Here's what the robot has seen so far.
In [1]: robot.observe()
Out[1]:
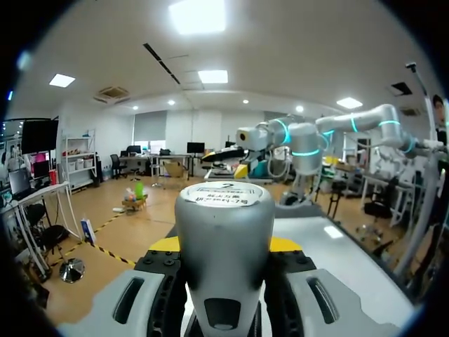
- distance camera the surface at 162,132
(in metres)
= 4.9
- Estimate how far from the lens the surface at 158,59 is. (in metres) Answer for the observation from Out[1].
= 1.8
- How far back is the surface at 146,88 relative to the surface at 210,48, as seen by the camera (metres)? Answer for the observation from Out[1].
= 1.2
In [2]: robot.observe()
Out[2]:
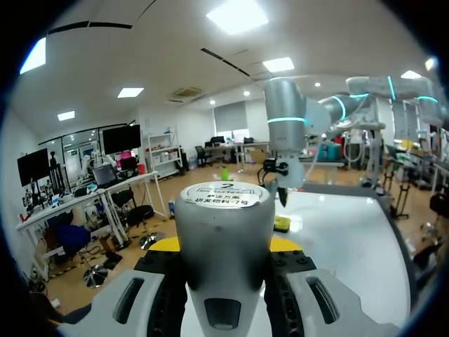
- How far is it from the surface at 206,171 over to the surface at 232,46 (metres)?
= 3.8
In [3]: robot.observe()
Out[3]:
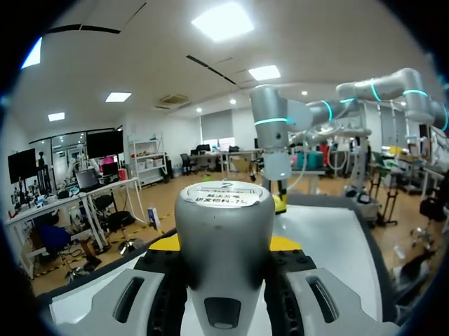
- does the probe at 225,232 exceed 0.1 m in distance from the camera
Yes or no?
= no
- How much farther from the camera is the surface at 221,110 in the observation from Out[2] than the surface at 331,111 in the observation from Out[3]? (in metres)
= 5.2
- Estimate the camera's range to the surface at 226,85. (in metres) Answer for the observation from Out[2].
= 3.7
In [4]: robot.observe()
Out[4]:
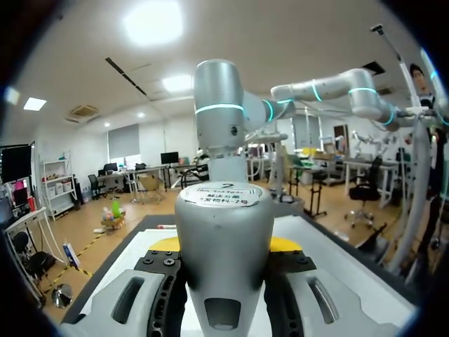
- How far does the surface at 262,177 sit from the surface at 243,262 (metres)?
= 4.6
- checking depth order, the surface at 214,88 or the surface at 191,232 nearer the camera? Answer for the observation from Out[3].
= surface at 191,232
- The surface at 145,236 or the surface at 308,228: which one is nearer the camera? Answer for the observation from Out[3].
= surface at 308,228
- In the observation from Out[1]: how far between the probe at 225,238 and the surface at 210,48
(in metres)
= 2.6
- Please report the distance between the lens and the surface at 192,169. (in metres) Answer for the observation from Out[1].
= 5.0
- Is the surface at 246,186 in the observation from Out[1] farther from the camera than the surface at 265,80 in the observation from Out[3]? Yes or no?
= no
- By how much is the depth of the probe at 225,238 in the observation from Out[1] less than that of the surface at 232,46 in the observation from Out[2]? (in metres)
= 1.7
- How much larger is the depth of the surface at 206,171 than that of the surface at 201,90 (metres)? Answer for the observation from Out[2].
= 1.1
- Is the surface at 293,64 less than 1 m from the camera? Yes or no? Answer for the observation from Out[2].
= no
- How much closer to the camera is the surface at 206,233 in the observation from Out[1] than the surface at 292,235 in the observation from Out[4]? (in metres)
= 0.3
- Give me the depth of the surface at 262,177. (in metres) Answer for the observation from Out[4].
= 4.5
